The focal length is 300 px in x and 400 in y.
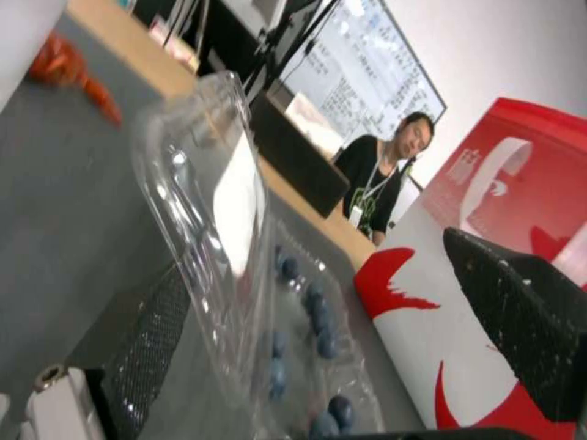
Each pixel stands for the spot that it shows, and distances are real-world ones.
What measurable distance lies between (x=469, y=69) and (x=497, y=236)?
2.829 metres

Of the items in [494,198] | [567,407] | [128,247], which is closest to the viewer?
[567,407]

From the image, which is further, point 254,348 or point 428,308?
point 428,308

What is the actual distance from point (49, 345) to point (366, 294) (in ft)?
1.272

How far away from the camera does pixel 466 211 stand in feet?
1.123

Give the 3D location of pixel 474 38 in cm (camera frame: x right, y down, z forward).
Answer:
(153.9, -118.4, 251.8)

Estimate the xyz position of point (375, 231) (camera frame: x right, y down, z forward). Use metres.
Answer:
(0.563, 0.042, 2.059)

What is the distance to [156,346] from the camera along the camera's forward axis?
0.086m

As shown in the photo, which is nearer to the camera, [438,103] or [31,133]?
[31,133]

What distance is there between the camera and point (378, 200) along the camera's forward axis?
2054 millimetres

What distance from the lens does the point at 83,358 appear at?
0.068 m

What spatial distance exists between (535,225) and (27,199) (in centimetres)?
41.1

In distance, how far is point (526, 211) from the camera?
1.005ft

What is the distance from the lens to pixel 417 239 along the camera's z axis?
0.408m

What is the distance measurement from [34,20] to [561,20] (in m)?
3.616

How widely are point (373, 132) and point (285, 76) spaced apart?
905mm

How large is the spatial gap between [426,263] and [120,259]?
0.346 metres

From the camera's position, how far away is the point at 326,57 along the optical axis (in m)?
2.388

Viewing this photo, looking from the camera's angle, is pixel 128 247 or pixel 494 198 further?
pixel 494 198

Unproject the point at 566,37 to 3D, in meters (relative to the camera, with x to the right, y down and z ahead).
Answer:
(2.378, -1.221, 2.583)

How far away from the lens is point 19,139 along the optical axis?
0.584 ft

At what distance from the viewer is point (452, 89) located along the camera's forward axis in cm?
264.3

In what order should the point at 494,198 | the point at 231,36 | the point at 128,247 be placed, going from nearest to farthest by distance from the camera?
the point at 128,247 → the point at 494,198 → the point at 231,36
